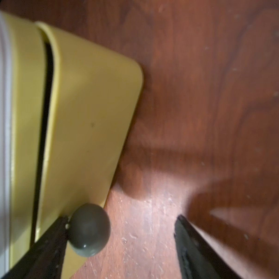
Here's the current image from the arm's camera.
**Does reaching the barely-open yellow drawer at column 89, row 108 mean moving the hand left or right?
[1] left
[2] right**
[1]

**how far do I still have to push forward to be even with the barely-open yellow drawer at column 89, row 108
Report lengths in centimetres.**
0.8 cm

